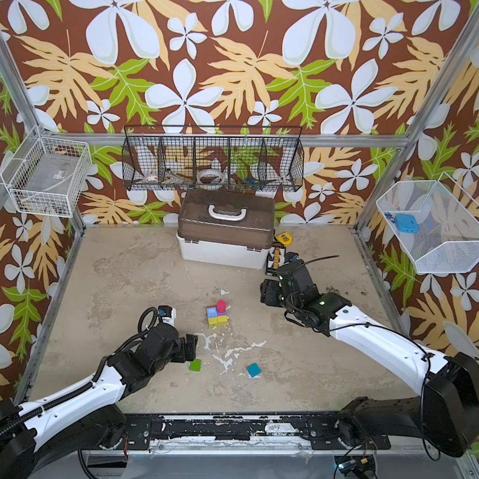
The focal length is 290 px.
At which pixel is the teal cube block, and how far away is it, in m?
(254, 370), 0.863 m
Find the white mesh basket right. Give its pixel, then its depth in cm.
(454, 233), 79.2 cm
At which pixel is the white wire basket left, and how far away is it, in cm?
(50, 176), 87.3 cm
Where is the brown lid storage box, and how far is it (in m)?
(218, 228), 0.939 m
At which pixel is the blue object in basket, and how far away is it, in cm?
(406, 223), 87.0 cm
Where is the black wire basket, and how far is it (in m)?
(195, 158), 0.985 m
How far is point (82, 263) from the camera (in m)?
1.120
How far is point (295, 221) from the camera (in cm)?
125.7
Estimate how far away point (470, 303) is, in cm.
73.8
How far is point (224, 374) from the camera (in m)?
0.857
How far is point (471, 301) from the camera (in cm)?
73.3
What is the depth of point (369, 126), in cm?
93.5
